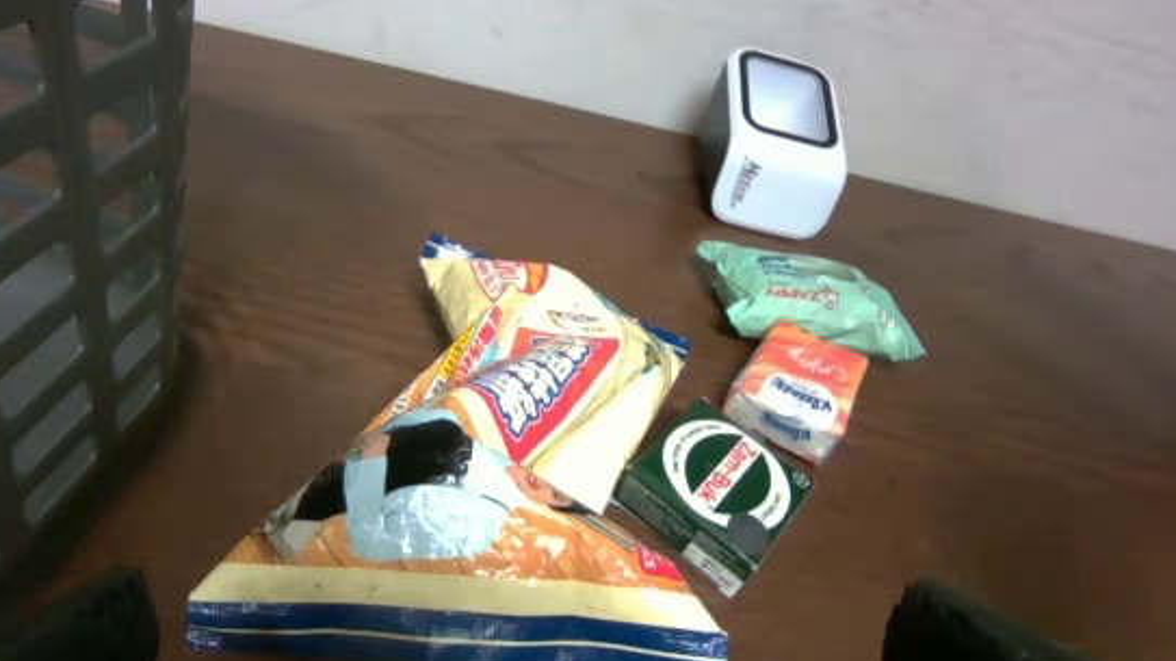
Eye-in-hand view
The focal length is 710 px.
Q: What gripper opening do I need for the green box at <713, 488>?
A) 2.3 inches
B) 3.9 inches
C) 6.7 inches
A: A
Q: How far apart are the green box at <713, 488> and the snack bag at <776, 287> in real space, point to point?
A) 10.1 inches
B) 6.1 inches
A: B
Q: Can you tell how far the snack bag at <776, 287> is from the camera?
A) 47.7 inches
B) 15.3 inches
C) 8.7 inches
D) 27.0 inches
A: B
